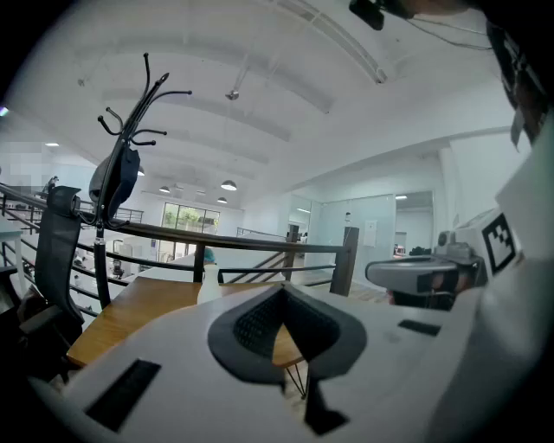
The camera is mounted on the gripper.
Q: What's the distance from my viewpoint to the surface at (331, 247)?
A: About 1364 millimetres.
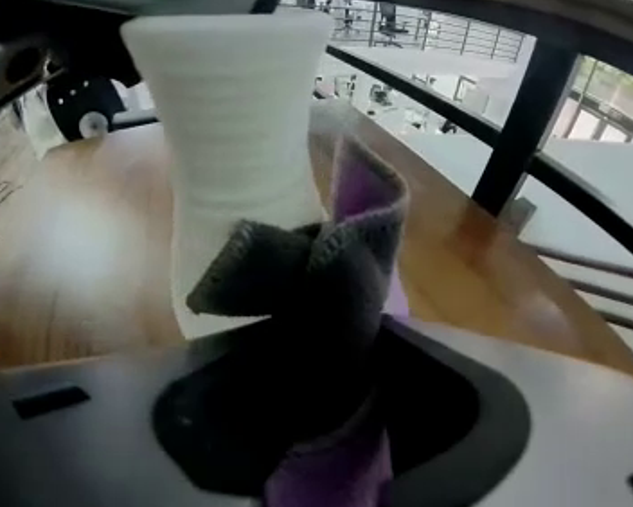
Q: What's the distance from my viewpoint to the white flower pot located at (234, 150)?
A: About 66 millimetres.
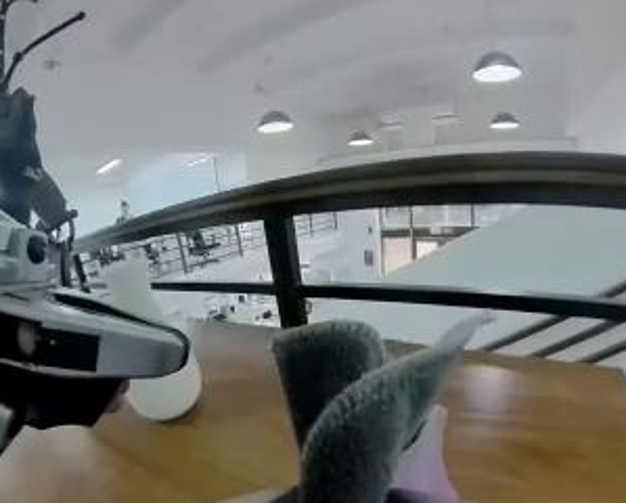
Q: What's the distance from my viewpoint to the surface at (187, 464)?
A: About 273 millimetres.
